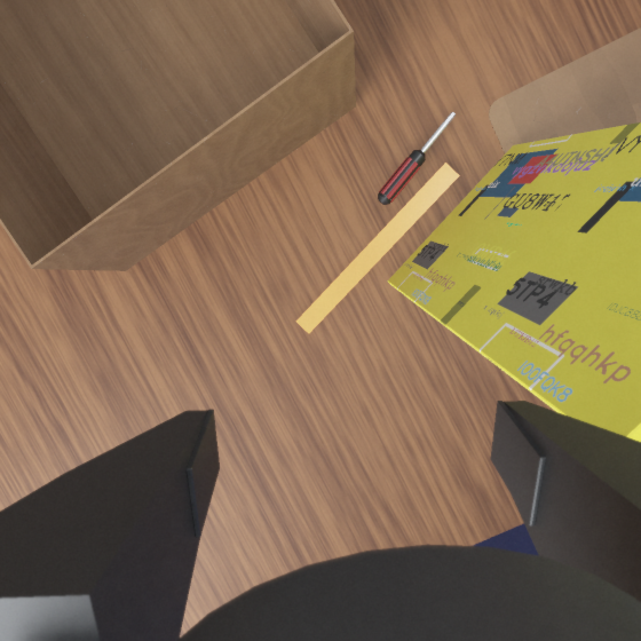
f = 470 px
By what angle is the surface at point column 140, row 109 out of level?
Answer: ~0°
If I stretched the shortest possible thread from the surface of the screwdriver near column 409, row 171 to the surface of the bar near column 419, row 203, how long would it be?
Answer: ~1.0 cm
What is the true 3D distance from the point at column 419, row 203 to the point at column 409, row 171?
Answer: ~2.6 cm
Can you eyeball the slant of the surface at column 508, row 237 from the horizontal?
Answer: ~75°
